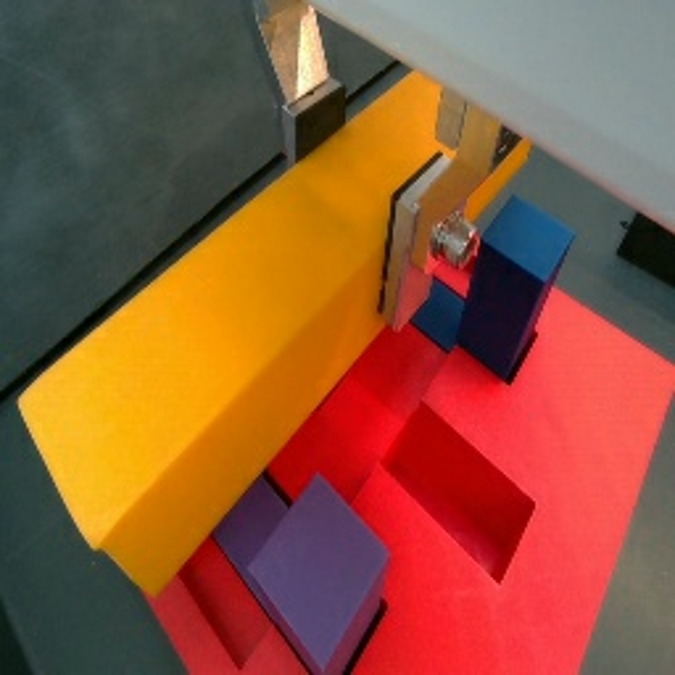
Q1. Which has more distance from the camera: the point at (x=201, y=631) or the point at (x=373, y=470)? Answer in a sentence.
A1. Of the point at (x=373, y=470) and the point at (x=201, y=631), the camera is farther from the point at (x=373, y=470).

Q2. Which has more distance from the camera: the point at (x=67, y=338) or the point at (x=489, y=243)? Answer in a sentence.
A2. Of the point at (x=489, y=243) and the point at (x=67, y=338), the camera is farther from the point at (x=67, y=338).

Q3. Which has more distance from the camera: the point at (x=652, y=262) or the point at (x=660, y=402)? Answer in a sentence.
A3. Of the point at (x=660, y=402) and the point at (x=652, y=262), the camera is farther from the point at (x=652, y=262).

